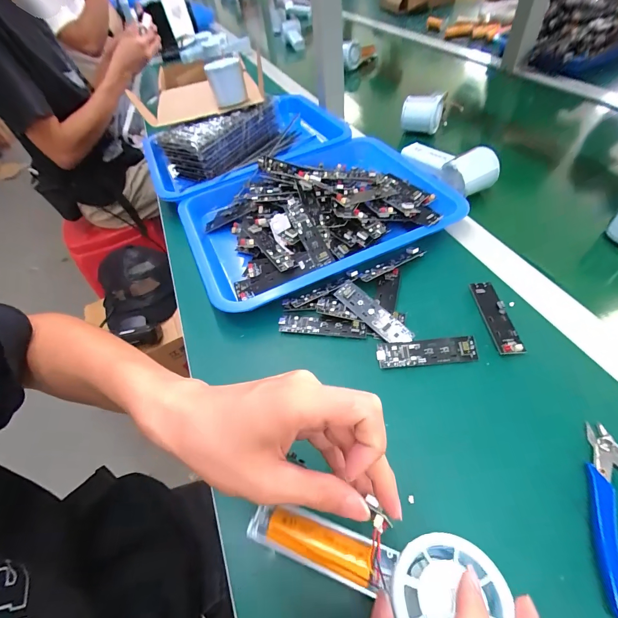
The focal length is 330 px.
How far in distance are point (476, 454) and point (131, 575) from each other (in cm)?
34.2

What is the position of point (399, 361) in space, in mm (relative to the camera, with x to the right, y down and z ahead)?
(86, 50, 312)

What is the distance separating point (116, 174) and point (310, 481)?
43.28 inches

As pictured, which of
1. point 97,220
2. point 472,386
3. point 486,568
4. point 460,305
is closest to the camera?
point 486,568

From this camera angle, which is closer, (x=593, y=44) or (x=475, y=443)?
(x=475, y=443)

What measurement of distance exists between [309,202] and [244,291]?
0.436 feet

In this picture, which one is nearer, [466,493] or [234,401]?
[234,401]

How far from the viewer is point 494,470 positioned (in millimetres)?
257

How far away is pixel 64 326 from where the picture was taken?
0.924 feet

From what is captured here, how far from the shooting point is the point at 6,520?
24.9 cm

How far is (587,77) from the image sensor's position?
2.389 ft

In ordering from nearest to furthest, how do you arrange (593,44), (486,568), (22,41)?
(486,568), (593,44), (22,41)

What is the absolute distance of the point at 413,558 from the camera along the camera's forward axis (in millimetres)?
182

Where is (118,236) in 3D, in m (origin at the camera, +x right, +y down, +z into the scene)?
(-0.614, -0.234, 1.063)

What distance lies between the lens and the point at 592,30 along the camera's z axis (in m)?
0.636

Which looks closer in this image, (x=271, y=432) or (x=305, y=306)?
(x=271, y=432)

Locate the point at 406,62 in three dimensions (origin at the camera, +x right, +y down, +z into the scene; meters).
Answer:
(0.360, -0.912, 1.222)

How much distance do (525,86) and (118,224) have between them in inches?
45.58

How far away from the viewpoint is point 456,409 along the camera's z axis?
0.287 m

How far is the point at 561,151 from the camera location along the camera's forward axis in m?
0.939

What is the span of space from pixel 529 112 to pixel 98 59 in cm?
164.1

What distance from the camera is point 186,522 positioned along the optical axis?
39.0 cm

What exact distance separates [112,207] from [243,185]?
0.728 m
